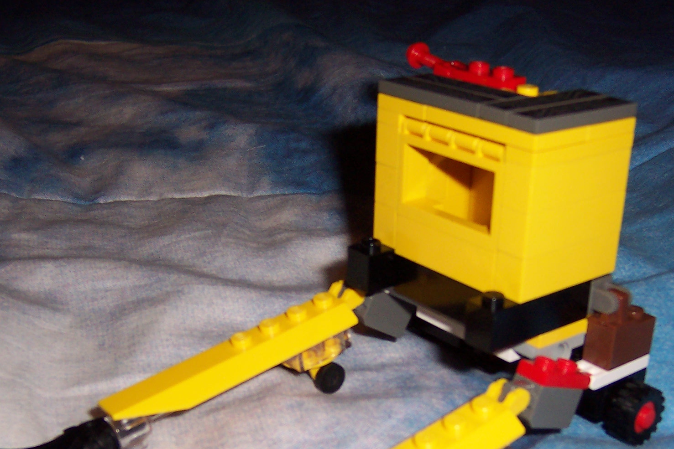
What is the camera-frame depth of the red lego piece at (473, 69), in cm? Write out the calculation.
Edges: (406, 51), (524, 83)
Actual span across the view ≈ 2.9 cm
Span in pixels = sqrt((524 - 406)^2 + (83 - 51)^2) = 122 px
Focal length ≈ 960 px
Depth = focal length * actual span / span in pixels = 960 * 2.9 / 122 = 22.8 cm
